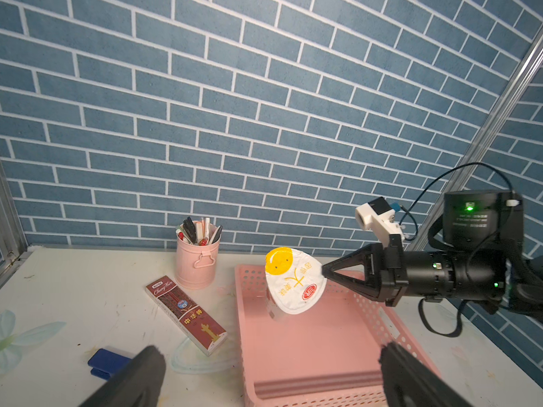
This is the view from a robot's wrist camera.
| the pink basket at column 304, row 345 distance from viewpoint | 44.4cm. |
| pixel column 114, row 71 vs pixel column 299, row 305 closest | Pixel column 299, row 305. |
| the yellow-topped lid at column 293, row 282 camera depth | 30.1cm. |
